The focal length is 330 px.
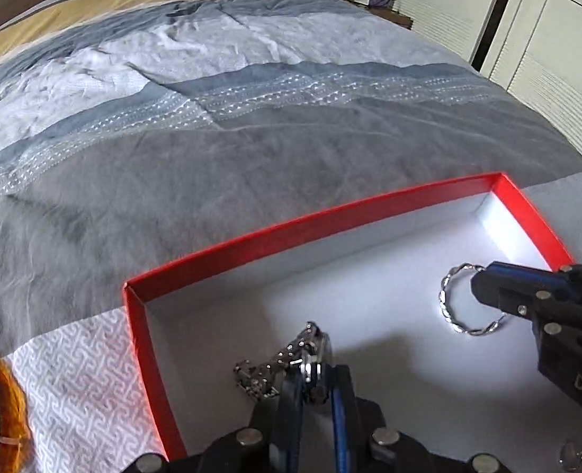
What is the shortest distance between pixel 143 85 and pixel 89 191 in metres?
0.17

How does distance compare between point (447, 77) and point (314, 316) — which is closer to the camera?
point (314, 316)

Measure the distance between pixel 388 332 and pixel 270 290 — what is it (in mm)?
56

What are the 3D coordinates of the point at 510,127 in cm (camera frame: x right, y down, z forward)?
(25.6, -14.4, 31.1)

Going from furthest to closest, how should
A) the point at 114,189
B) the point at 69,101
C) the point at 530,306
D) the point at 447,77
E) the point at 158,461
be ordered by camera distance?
the point at 447,77 > the point at 69,101 > the point at 114,189 > the point at 530,306 > the point at 158,461

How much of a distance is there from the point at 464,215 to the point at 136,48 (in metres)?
0.50

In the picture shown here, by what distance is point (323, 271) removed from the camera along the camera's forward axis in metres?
0.15

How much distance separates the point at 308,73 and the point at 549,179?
0.27 meters

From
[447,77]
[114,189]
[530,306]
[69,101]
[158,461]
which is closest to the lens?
[158,461]

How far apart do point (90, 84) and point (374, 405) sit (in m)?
0.44

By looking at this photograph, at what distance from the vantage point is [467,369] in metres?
0.13

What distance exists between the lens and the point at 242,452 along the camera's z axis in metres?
0.06

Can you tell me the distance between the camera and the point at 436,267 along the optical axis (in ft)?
0.52

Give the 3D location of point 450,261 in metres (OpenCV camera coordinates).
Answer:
(0.086, 0.012, 0.161)

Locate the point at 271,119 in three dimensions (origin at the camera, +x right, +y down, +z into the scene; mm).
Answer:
(-17, -93, 247)

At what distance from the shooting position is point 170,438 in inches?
3.09

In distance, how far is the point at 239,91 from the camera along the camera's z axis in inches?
11.06

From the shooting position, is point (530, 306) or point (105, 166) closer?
point (530, 306)

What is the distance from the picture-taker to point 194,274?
116mm

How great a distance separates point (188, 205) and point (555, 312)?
185 millimetres

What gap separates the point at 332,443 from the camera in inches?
4.14

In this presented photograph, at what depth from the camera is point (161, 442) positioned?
0.235 ft

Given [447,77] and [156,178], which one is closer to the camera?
[156,178]
